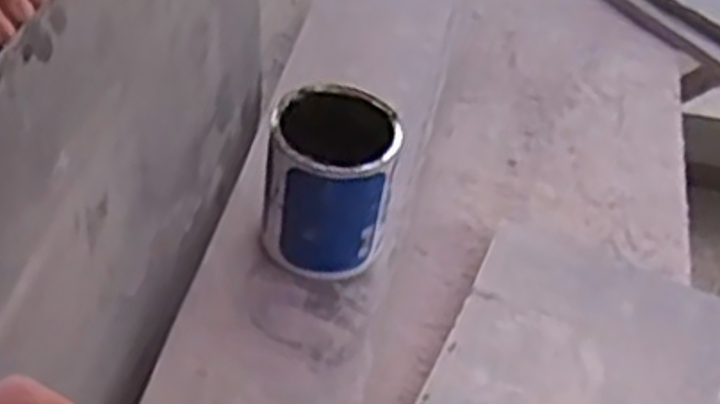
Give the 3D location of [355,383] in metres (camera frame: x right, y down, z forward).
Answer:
(-0.003, 0.133, 0.771)

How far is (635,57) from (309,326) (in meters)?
0.616

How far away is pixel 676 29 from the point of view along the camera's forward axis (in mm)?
1301

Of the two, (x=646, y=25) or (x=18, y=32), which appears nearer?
(x=18, y=32)

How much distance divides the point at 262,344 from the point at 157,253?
10.8 centimetres

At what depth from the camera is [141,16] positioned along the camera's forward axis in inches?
26.05

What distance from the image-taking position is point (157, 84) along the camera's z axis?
2.383 ft

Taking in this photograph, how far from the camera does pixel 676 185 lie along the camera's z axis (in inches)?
42.68

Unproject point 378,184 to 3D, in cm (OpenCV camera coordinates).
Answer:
(1.4, -1.3, 78.3)

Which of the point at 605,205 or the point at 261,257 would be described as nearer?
the point at 261,257

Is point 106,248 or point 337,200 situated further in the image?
point 337,200

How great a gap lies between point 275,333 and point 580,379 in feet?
0.843

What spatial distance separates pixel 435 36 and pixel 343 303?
1.409 ft

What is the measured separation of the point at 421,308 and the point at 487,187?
0.623 ft

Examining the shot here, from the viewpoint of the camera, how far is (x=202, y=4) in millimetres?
809

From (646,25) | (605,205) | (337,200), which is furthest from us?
(646,25)

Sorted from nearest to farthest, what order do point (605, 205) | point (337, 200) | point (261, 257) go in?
point (337, 200) → point (261, 257) → point (605, 205)

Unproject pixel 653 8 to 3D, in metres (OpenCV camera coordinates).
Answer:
(0.367, -0.243, 1.316)

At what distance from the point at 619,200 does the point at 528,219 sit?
0.097m

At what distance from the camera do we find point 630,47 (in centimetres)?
125.5

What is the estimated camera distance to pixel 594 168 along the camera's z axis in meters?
1.097

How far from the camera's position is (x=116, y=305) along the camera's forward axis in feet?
2.353

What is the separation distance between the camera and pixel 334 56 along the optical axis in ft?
3.695
